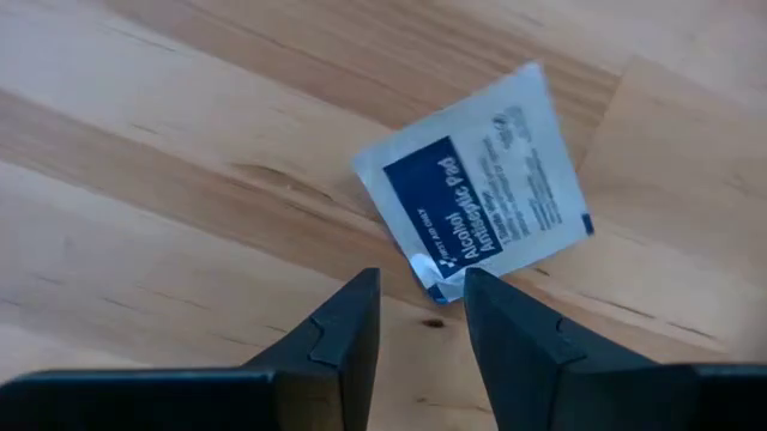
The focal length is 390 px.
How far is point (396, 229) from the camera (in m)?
0.109
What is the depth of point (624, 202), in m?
0.115
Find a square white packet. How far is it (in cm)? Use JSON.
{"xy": [481, 180], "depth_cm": 10.7}
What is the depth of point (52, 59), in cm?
9.6
